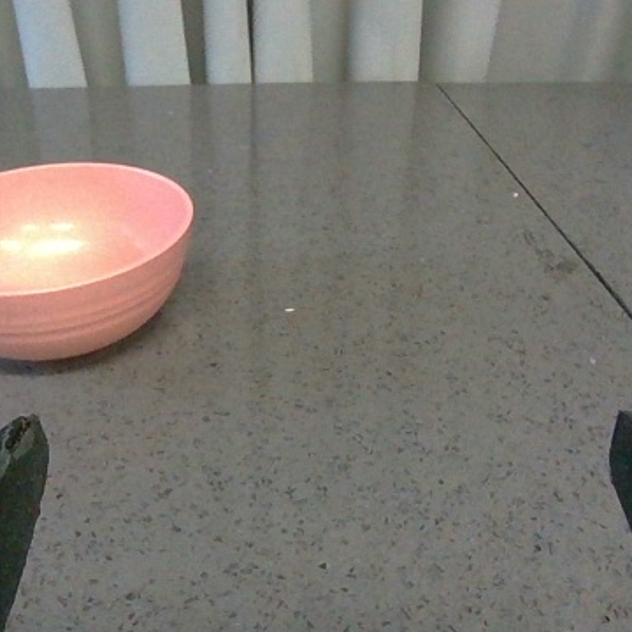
How far forward is the bowl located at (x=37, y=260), measured from the fingertips along where the gripper points?
[A] 572 millimeters [B] 54 millimeters [C] 119 millimeters [D] 261 millimeters
D
How far is the bowl laterally from where the fingertips are?
[A] 127 millimeters right [B] 127 millimeters left
B
